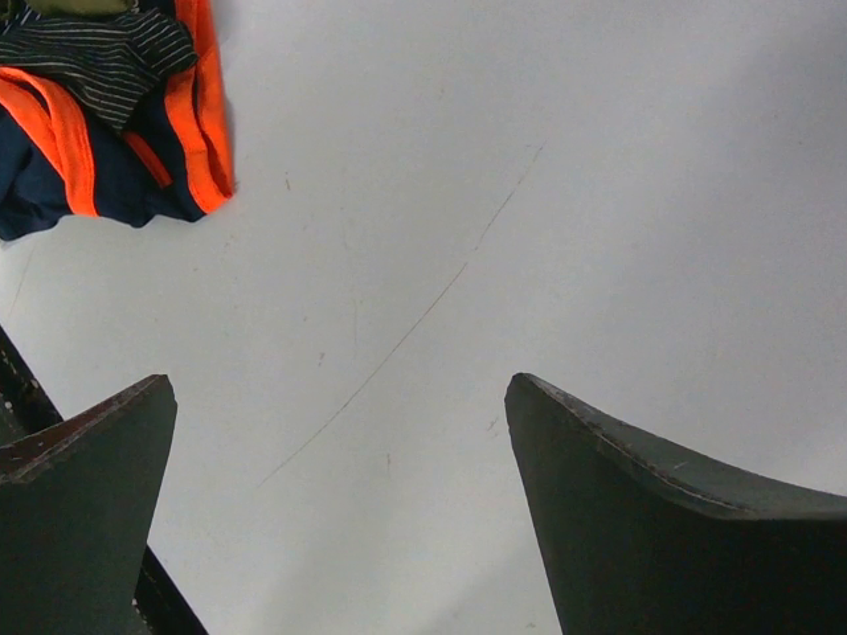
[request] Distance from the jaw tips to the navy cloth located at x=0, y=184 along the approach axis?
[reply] That'd be 0.220 meters.
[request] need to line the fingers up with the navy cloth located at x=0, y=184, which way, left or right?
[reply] The navy cloth located at x=0, y=184? left.
